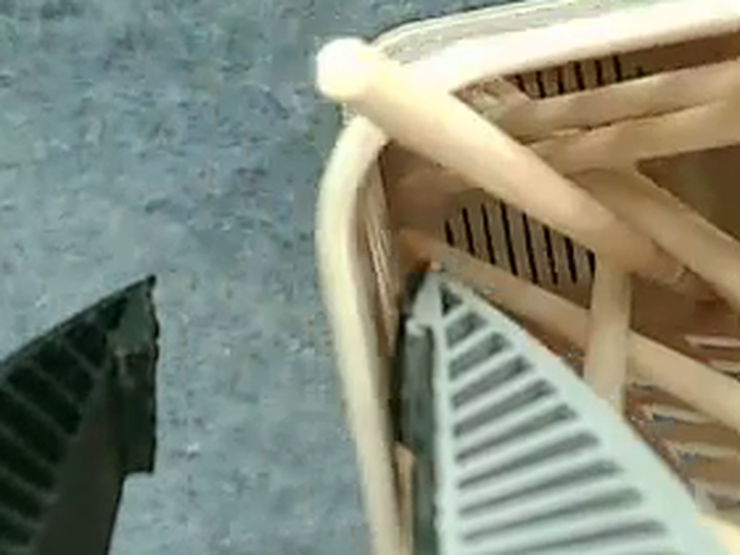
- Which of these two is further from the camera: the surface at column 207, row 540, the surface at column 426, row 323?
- The surface at column 207, row 540.
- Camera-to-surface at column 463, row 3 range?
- 26.0cm.
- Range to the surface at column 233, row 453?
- 27.3cm.
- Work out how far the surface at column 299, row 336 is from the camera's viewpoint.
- 26.9cm.
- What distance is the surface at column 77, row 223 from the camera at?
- 26.1cm.
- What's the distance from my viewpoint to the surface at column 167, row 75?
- 25.7cm.
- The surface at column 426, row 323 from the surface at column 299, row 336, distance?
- 14.4cm.
